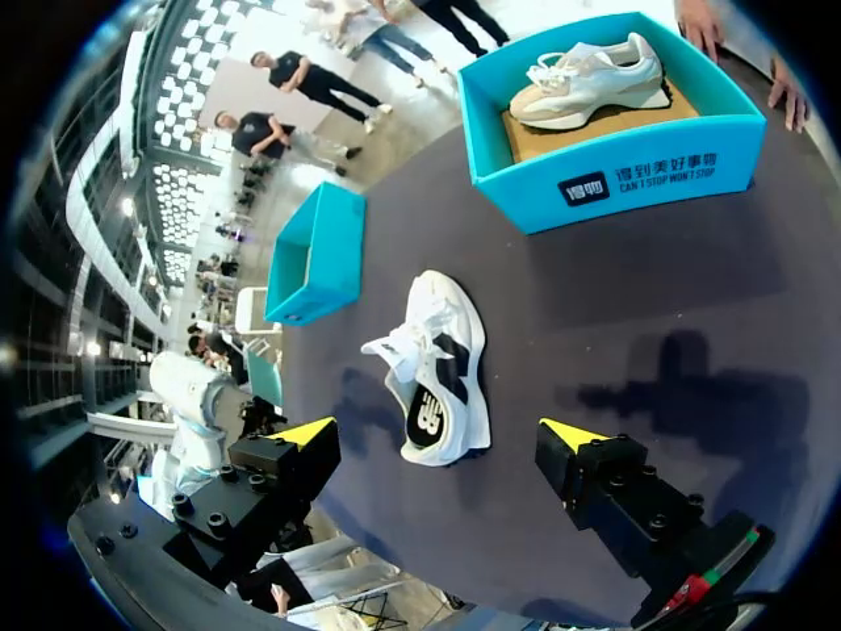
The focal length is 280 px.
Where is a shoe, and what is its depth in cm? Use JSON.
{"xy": [430, 354], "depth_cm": 34.8}
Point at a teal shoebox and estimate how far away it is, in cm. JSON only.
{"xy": [523, 191], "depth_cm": 27.4}
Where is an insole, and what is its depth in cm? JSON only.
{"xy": [425, 423], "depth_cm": 35.6}
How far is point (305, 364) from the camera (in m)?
0.80
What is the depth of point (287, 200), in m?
3.99
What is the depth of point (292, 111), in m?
3.61
